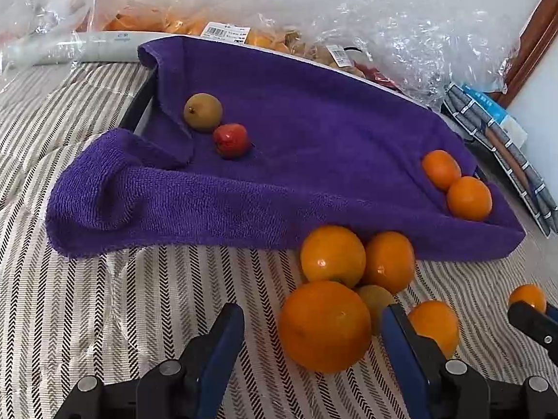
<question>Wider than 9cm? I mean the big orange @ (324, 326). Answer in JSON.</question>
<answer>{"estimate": false}</answer>
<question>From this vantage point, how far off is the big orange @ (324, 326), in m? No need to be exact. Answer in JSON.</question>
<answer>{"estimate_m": 0.11}</answer>
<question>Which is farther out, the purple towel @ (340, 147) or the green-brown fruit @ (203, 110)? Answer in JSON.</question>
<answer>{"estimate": "purple towel"}</answer>
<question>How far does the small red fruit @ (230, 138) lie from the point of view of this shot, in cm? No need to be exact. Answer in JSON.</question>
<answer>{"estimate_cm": 17}</answer>
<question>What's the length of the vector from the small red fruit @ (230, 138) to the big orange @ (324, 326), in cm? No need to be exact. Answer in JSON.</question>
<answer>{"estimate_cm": 13}</answer>
